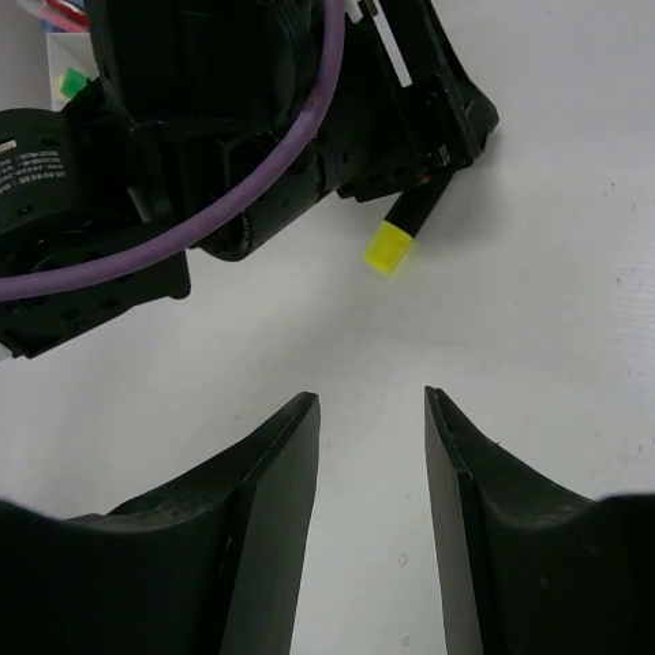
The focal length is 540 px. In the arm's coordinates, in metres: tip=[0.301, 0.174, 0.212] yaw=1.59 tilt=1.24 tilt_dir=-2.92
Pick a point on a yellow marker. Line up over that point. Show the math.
Yellow marker: pixel (392, 242)
Spot straight below the gripper: (549, 450)
Offset right in the picture ~ -0.084 m
Offset up in the picture ~ 0.142 m
Picture right, in the arm's axes = (cos(yaw), sin(yaw)) = (cos(1.59), sin(1.59)) = (-0.019, 1.000)
Picture up, in the arm's axes = (-sin(yaw), cos(yaw)) = (-1.000, -0.019)
Move = offset right * picture right + offset up * picture up = -0.084 * (-0.019, 1.000) + 0.142 * (-1.000, -0.019) = (-0.140, -0.087) m
Target = tip + move = (0.301, 0.174) + (-0.140, -0.087) = (0.161, 0.087) m
Distance to move = sqrt((-0.140)**2 + (-0.087)**2) = 0.165 m
Lined up before moving (within 0.02 m)? 0.165 >= 0.02, so no
